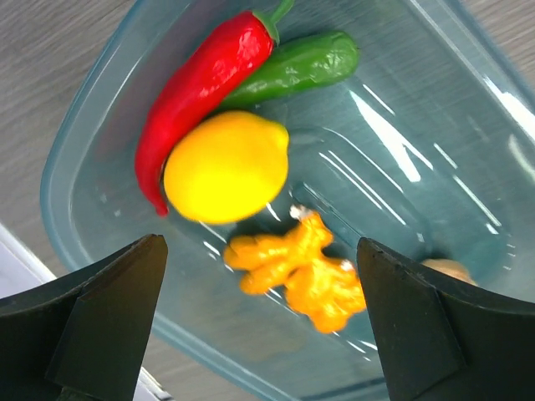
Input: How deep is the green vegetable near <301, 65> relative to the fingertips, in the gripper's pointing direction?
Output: 97 mm.
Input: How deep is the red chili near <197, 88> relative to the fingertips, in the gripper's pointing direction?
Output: 76 mm.
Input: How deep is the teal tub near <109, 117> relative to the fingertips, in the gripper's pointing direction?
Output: 59 mm.
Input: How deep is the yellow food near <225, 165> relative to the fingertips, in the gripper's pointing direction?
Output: 50 mm.
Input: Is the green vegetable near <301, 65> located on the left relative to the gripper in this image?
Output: No.
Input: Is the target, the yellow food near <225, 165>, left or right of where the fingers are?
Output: Left.
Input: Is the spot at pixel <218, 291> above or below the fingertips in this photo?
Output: Below.
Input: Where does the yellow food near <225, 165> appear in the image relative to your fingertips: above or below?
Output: Above.
